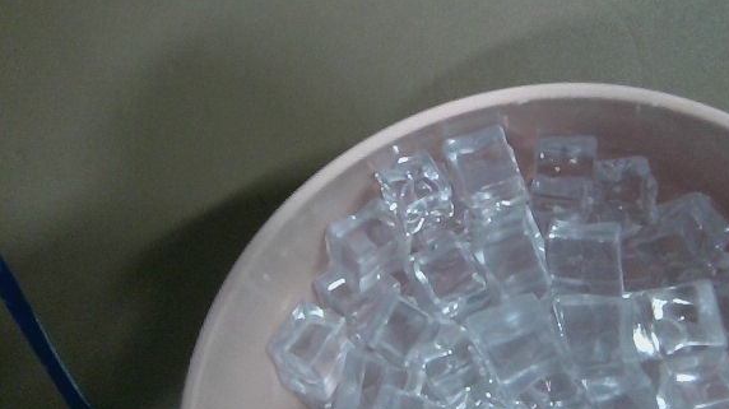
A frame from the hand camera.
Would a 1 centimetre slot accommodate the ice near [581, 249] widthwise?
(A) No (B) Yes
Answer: (A)
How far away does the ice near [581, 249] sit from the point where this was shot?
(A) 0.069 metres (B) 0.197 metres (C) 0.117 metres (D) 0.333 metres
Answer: (B)
